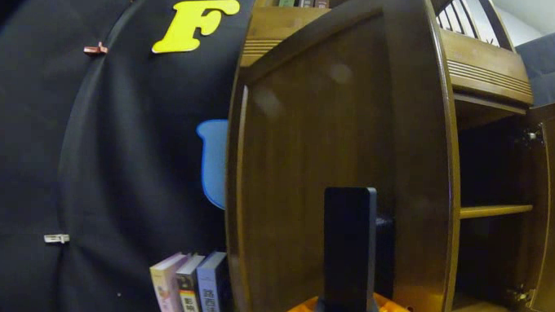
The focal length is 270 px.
distance from camera to the surface at (535, 255) = 11.0 inches
camera depth of the surface at (283, 205) = 9.5 inches
the surface at (347, 154) z-depth = 6.6 inches
estimated depth of the surface at (438, 222) = 3.9 inches
distance from camera to the surface at (390, 14) = 5.4 inches
the surface at (347, 154) to the surface at (283, 205) dist = 4.0 inches
range to the surface at (333, 0) = 30.8 inches
viewer distance to the surface at (414, 152) = 4.6 inches
